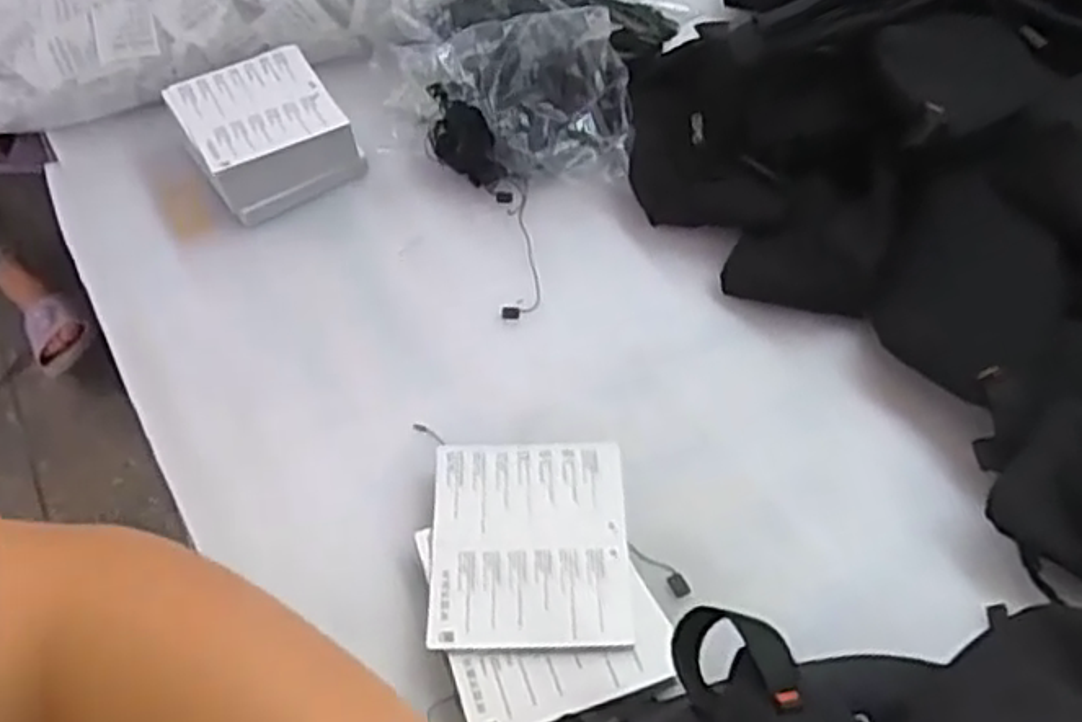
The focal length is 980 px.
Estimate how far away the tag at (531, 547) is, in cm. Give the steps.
Opposite edges: (427, 574), (633, 574)
True size ~ 9.5 cm
Size in pixels = 633 - 427 = 206 px
Distance = focal length * true size / size in pixels = 980 * 9.5 / 206 = 45.2 cm
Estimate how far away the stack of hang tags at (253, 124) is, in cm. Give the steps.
Opposite edges: (232, 64), (297, 205)
True size ~ 10.2 cm
Size in pixels = sqrt((297 - 232)**2 + (205 - 64)**2) = 155 px
Distance = focal length * true size / size in pixels = 980 * 10.2 / 155 = 64.5 cm
